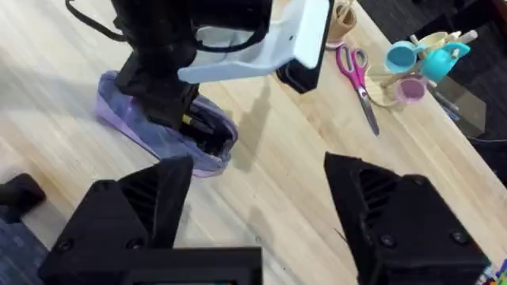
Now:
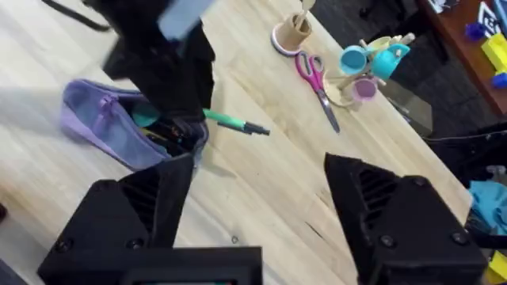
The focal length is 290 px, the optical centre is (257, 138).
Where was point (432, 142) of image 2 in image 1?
[482, 144]
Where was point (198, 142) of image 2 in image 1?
[227, 139]
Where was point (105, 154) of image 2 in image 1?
[136, 145]
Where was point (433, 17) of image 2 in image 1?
[500, 5]
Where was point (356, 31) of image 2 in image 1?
[406, 17]
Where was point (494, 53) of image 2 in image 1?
out of view
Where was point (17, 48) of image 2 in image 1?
[60, 36]
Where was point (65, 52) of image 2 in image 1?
[103, 41]
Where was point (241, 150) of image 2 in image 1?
[271, 148]
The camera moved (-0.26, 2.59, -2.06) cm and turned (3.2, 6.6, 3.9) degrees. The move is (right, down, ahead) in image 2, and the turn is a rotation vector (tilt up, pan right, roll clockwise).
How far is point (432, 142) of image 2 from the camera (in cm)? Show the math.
Same point in image 1: (482, 144)
Lens distortion: small
Without the rotation = (482, 144) rotated by (-3.2, -6.6, -3.9) degrees = (433, 146)
Disparity in y = 146 - 142 = 4 px, too small to triangulate
Estimated depth: about 215.8 cm
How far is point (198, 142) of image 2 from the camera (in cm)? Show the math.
Same point in image 1: (227, 139)
Lens distortion: small
Without the rotation = (227, 139) rotated by (-3.2, -6.6, -3.9) degrees = (193, 159)
Disparity in y = 159 - 142 = 17 px
Pixels from centre = 159 - 138 = 21 px
Depth = (focal length * move down - pixels from centre * move ahead) / disparity = (290 * 2.59 - 21 * (-2.06)) / 17 = (751.1 - (-43.26)) / 17 = 794.36 / 17 = 46.7 cm
